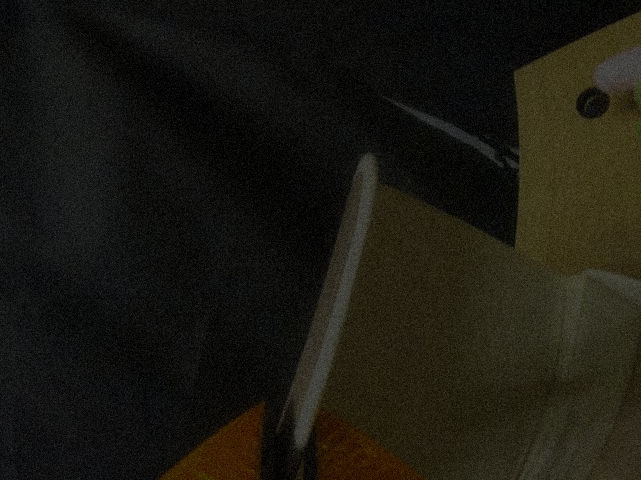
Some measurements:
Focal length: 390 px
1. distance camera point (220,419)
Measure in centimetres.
about 70.0 cm
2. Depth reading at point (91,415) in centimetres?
about 61.7 cm
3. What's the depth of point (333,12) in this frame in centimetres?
about 70.3 cm
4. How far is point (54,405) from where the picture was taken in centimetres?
about 59.5 cm
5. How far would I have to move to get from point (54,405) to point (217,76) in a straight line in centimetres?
about 91.3 cm
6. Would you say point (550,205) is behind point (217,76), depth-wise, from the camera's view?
no
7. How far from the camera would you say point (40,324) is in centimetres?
about 62.3 cm
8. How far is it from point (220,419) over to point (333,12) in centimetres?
about 101.8 cm
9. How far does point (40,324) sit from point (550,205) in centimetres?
about 95.0 cm
